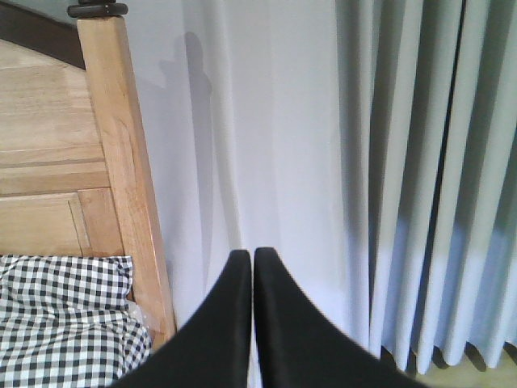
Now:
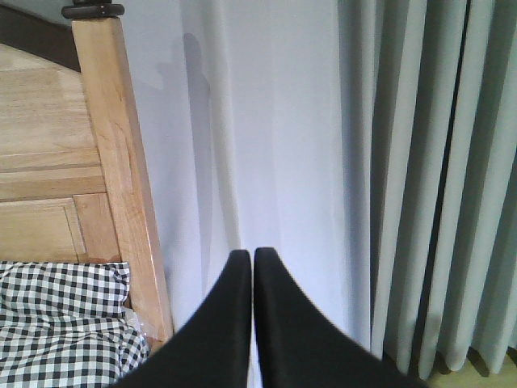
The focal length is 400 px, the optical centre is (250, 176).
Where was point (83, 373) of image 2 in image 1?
[88, 362]
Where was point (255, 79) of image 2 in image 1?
[255, 77]
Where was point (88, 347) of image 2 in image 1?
[92, 337]
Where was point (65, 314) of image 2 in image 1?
[69, 306]
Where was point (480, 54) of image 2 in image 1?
[475, 53]
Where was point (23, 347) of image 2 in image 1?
[29, 337]
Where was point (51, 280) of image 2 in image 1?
[56, 273]
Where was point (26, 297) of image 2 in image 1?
[31, 290]
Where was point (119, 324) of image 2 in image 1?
[123, 316]
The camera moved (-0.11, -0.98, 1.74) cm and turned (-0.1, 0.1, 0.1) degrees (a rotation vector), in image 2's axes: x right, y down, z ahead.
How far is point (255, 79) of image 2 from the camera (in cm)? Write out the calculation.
Match in image 1: (255, 77)
Lens distortion: small
Corrected for the turn = (255, 77) rotated by (0.1, -0.1, -0.1) degrees = (254, 76)
Parallax in y = 76 - 79 = -3 px, too small to triangulate
Depth ≈ 75.9 cm
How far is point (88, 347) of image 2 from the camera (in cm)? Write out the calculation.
Match in image 1: (92, 337)
Lens distortion: small
Corrected for the turn = (92, 337) rotated by (0.1, -0.1, -0.1) degrees = (92, 337)
Parallax in y = 337 - 347 = -10 px
Pixels from centre = 337 - 176 = 161 px
Depth = (focal length × move down - pixels from centre × move ahead) / parallax = (400 × (-0.98) - 161 × 1.74) / (-10) = (-392 - 280.14) / (-10) = -672.14 / (-10) = 67.2 cm
